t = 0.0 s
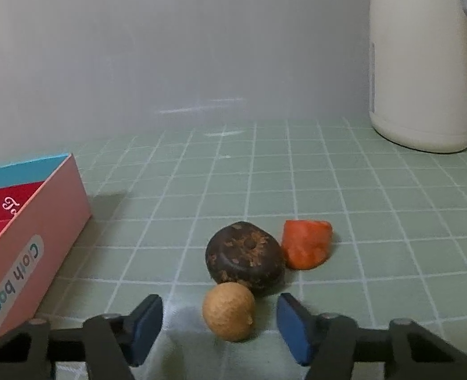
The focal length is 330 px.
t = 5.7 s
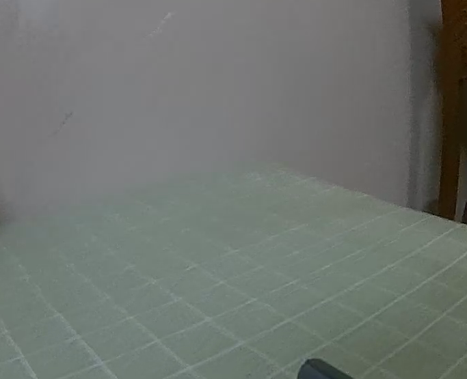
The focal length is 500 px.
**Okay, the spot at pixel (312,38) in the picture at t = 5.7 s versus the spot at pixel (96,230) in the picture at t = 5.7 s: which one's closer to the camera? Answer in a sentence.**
It looks like the spot at pixel (96,230) in the picture at t = 5.7 s is nearer.

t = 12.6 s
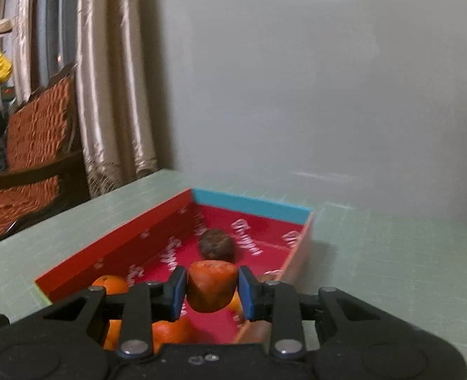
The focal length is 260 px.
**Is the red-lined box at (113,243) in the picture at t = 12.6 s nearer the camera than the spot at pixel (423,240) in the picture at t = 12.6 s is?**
yes

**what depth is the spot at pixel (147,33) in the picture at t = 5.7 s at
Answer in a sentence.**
The spot at pixel (147,33) in the picture at t = 5.7 s sits about 0.557 meters away.

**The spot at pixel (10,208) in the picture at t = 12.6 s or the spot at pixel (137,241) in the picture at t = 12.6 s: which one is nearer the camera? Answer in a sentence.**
The spot at pixel (137,241) in the picture at t = 12.6 s is the nearer one.

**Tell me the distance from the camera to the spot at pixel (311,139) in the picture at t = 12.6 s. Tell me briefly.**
Roughly 0.483 meters.

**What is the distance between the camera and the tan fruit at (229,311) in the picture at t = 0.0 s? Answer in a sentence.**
I'd estimate 0.140 meters.

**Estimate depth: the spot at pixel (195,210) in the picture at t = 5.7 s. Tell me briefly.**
Around 0.493 meters.

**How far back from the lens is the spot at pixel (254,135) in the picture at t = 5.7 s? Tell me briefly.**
Depth: 0.676 meters.

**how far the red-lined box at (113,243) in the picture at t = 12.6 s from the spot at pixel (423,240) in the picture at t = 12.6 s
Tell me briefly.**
0.402 meters or so.

